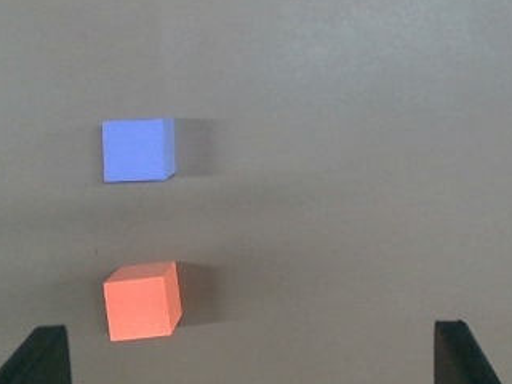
Query: Should the orange block seen at (141, 293) be moved right or left so that it lands in the horizontal middle of the photo?
Result: Right.
Query: which way does the small light blue block seen at (138, 146) move in the image to get to the orange block seen at (141, 293), up or down?
Result: Down.
Query: Is the small light blue block seen at (138, 146) narrow enough to fit between gripper fingers opened all the way to 0.03 m? Reply YES or NO.
Result: NO.
